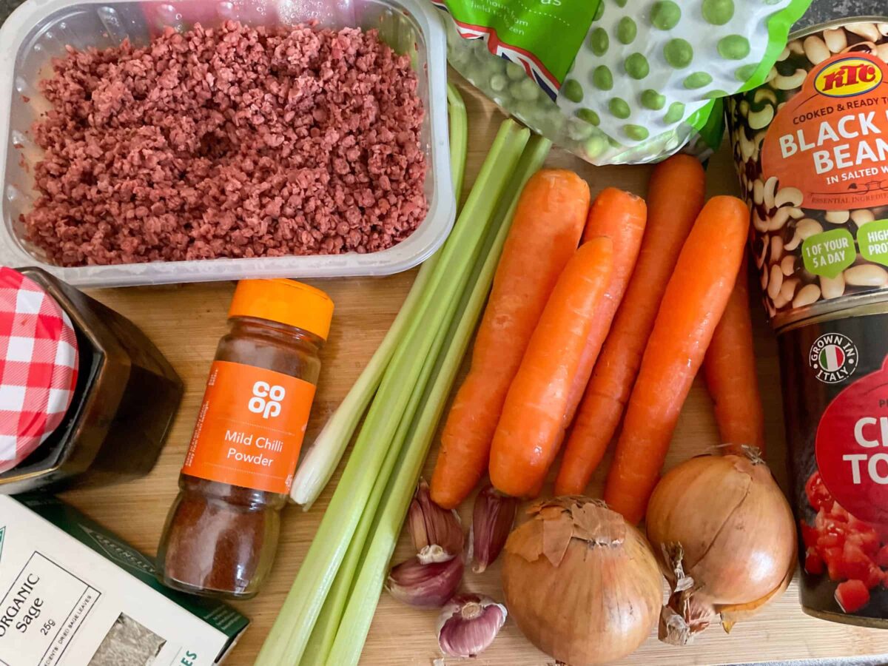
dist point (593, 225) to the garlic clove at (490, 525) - 14.3 centimetres
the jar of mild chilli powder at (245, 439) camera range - 34.5 centimetres
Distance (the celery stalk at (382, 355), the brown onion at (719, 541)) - 16.1 centimetres
